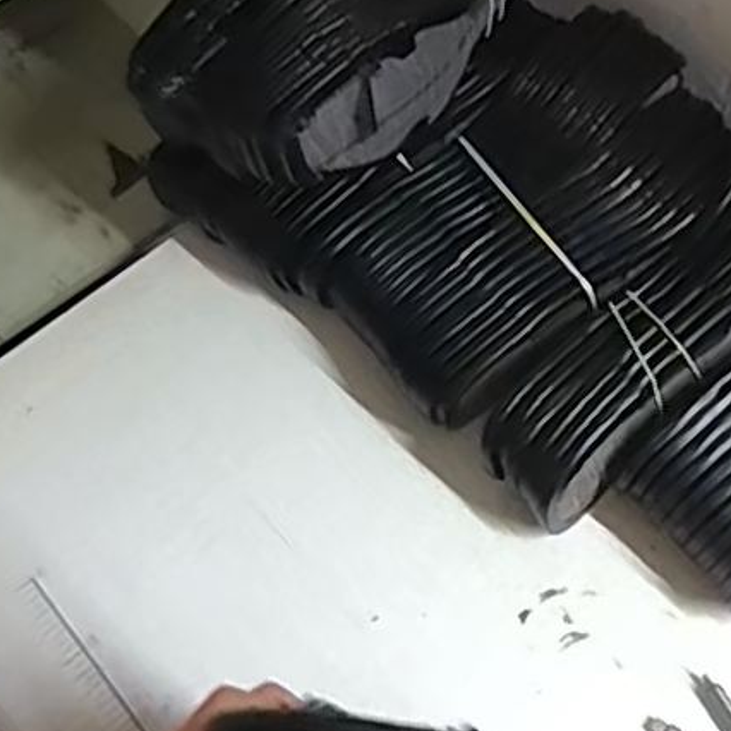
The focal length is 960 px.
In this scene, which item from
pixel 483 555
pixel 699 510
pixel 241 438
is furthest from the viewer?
pixel 241 438

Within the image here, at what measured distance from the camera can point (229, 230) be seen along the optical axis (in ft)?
1.85

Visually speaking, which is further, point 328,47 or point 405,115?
point 405,115

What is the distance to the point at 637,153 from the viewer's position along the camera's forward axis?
51.1 cm

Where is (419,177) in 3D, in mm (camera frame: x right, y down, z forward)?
(31, -109, 552)

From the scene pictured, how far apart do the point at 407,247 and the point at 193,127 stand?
0.429 ft

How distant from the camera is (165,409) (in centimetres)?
56.9

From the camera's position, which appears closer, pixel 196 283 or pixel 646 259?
pixel 646 259

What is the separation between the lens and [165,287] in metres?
0.60

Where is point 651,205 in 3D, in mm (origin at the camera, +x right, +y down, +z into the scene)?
(150, -84, 494)

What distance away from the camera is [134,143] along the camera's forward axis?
2.324ft

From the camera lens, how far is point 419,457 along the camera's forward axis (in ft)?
1.77

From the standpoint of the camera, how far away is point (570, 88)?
21.23 inches

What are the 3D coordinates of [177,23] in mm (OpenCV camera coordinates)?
(-99, -181, 508)

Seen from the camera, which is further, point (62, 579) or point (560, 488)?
point (62, 579)

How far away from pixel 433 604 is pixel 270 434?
0.14 meters

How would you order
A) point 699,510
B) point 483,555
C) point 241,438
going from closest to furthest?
1. point 699,510
2. point 483,555
3. point 241,438

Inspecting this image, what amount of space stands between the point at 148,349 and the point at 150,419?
0.149 feet

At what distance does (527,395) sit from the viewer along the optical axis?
0.47m

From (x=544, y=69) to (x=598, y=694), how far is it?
339 millimetres

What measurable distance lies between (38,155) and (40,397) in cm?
22.7

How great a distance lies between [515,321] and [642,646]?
17.2 centimetres

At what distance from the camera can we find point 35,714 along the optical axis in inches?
19.25
